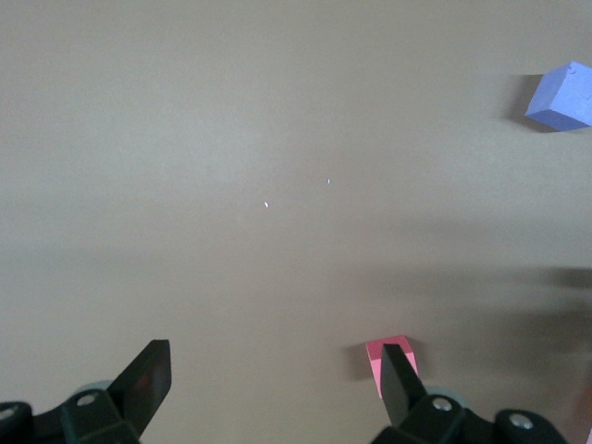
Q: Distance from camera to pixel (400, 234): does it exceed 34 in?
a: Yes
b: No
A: b
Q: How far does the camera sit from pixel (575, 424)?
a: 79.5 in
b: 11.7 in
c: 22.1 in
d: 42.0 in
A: c
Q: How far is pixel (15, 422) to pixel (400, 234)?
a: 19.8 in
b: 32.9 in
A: a
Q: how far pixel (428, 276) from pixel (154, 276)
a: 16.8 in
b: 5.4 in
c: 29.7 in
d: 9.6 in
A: a
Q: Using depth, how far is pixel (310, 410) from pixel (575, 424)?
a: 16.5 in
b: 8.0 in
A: a
